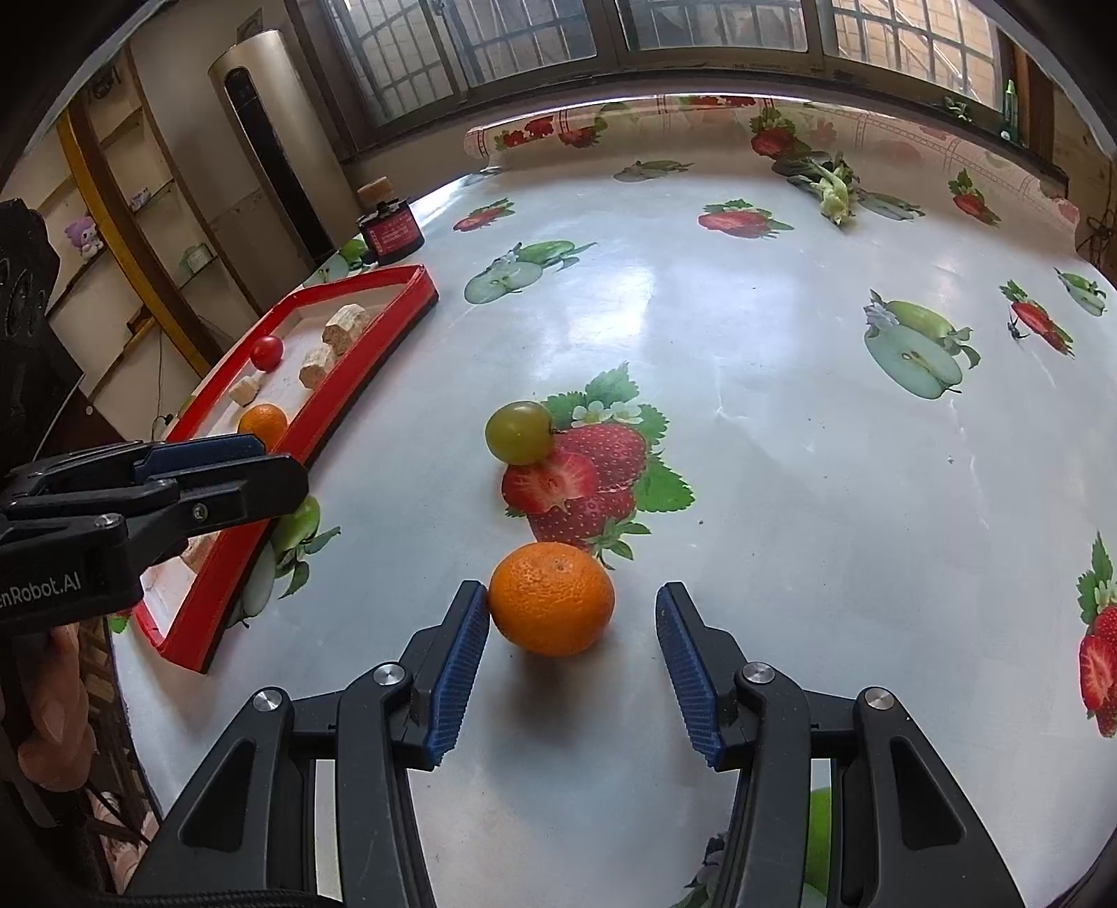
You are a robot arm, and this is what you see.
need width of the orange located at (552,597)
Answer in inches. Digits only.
1.4

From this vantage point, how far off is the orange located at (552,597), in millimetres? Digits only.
112

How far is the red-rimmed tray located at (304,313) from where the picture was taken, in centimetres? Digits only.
34.5

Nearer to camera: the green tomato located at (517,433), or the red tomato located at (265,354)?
green tomato

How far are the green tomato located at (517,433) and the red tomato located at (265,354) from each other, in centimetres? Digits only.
28.7

